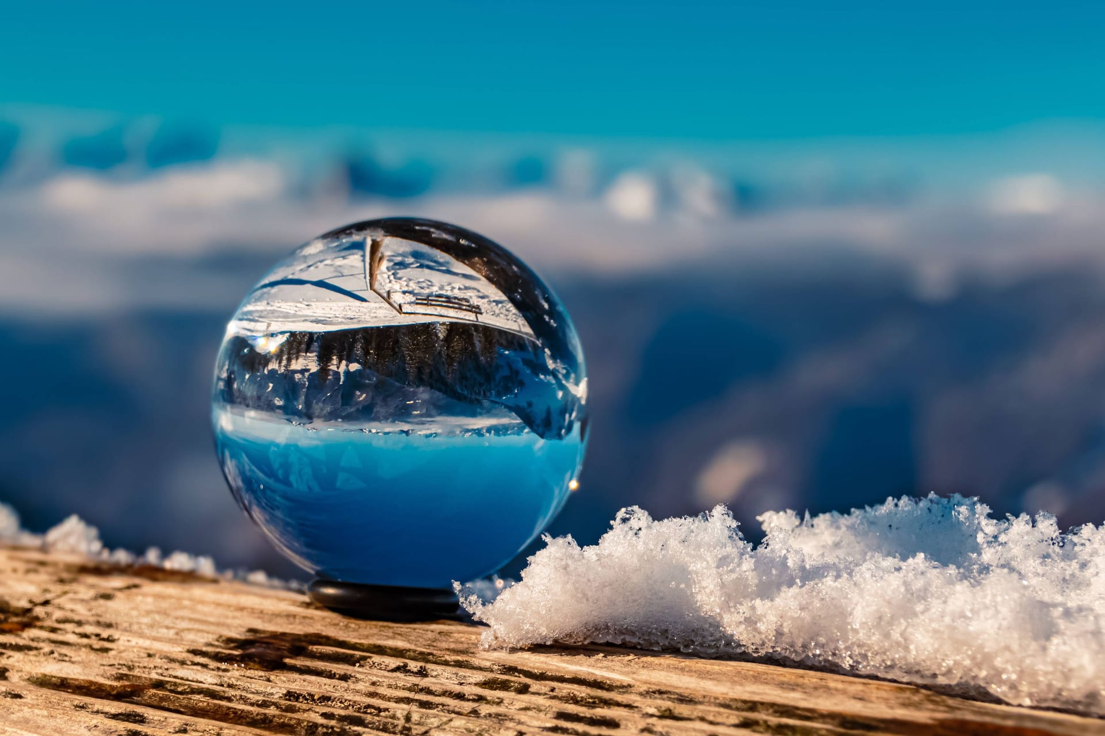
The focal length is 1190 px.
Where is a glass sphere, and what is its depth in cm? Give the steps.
Pixel: (401, 403)
Edge pixels: (216, 386), (583, 422)
Span in the image = sqrt((583 - 216)^2 + (422 - 386)^2) = 369 px
True span: about 8.0 cm
Depth = focal length * true span / span in the image = 1190 * 8.0 / 369 = 25.8 cm
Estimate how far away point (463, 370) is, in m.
0.251
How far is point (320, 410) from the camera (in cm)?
25.1
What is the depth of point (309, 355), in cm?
25.3
